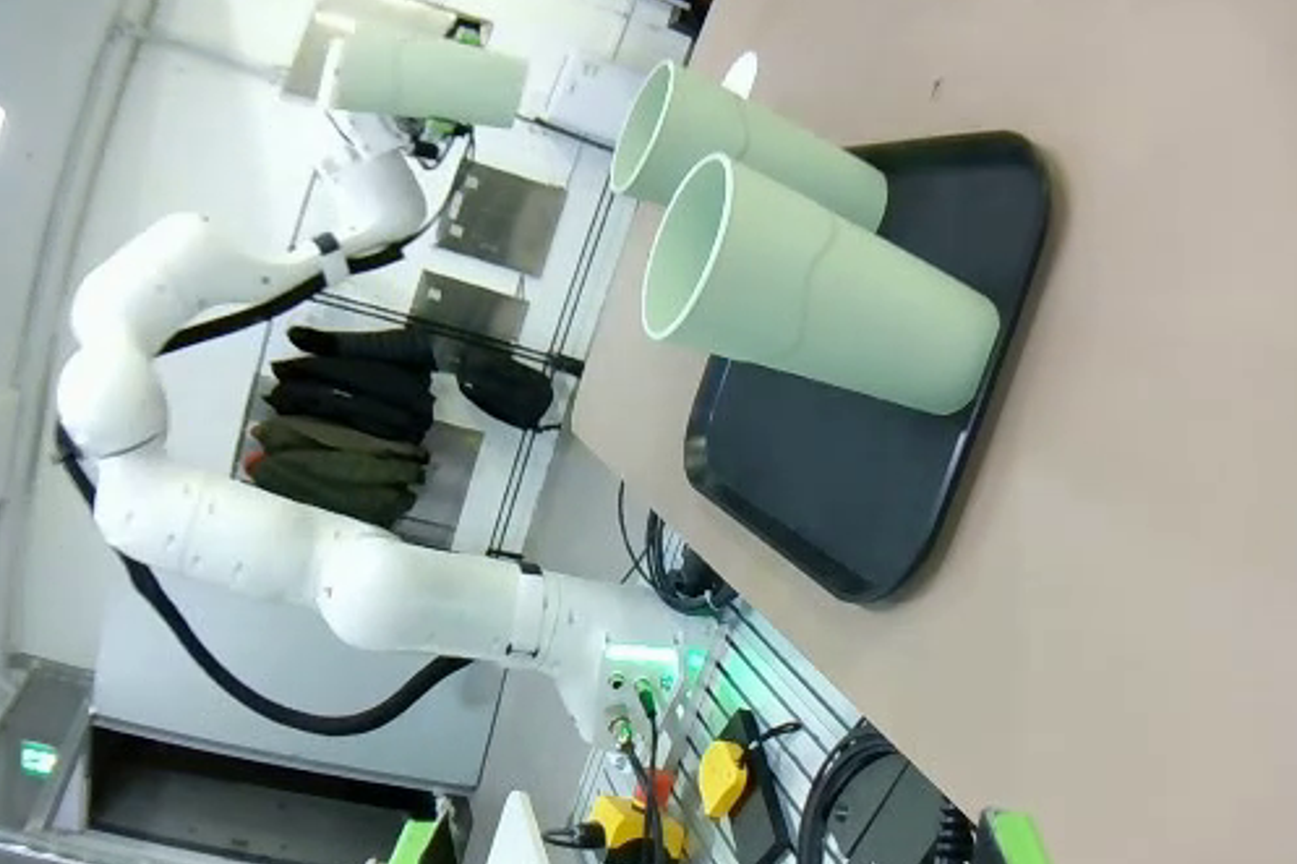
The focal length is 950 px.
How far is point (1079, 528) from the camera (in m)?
0.371
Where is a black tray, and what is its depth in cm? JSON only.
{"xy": [841, 478], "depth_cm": 54.7}
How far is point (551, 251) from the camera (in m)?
4.224
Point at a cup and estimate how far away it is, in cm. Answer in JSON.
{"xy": [760, 277], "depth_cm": 37.4}
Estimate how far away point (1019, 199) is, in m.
0.440
